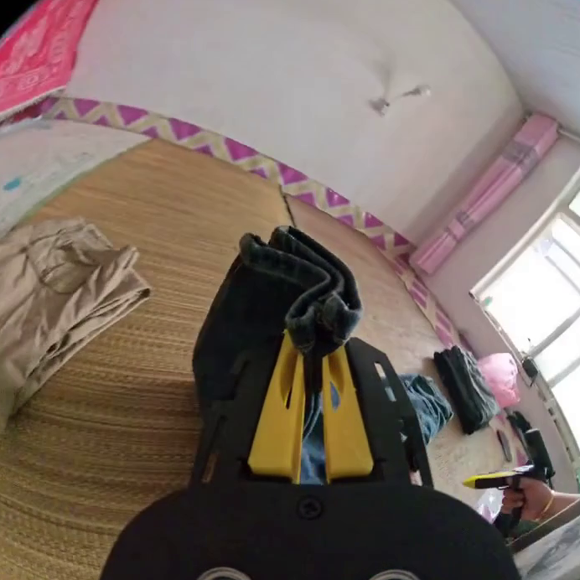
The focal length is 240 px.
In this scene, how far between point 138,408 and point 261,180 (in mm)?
1651

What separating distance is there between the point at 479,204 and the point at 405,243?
0.88 meters

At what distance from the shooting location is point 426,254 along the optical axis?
2081mm

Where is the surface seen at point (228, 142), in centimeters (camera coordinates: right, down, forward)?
(-44.9, -104.4, 149.7)

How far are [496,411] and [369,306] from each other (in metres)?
0.82

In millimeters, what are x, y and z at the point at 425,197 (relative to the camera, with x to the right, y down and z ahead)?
(1270, -941, 1979)

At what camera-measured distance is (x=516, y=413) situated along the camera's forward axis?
103.6 centimetres

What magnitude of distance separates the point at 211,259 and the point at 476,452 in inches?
49.64

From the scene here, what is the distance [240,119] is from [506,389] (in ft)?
7.99

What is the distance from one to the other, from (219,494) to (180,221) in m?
0.86

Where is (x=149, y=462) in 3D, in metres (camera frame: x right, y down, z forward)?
(-0.220, 0.243, 0.257)

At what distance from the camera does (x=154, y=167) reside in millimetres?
1018

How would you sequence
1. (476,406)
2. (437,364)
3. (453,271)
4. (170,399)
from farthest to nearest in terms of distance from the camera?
(453,271)
(437,364)
(476,406)
(170,399)

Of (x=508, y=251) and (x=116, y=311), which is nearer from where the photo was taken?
(x=116, y=311)

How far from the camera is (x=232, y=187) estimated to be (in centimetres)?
126.4

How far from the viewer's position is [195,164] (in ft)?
4.21

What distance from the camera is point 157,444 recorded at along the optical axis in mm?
283

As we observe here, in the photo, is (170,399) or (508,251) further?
(508,251)

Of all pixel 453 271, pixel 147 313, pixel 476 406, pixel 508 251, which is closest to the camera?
pixel 147 313

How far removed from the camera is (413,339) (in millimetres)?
1051

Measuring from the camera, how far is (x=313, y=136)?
1.56m

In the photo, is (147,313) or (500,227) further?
(500,227)

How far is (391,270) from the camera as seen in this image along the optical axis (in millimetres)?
1790
